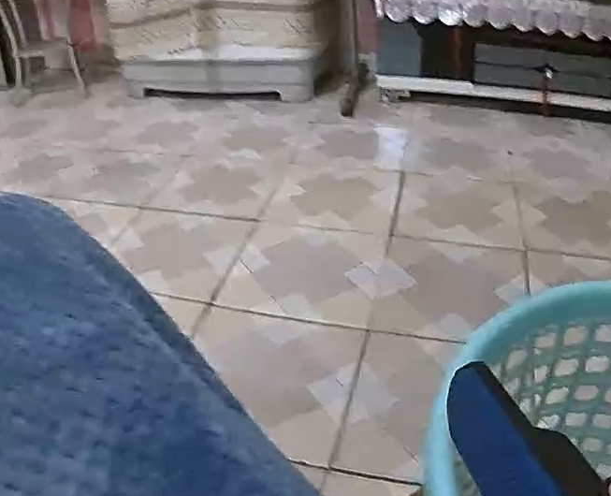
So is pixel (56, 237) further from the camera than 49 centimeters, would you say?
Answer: no
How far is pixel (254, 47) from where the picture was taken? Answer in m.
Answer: 1.867
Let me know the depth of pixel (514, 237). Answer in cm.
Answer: 125.4
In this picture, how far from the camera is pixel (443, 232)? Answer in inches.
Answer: 50.5
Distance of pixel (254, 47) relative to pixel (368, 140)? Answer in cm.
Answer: 52.8
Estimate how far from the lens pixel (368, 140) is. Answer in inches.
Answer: 67.0
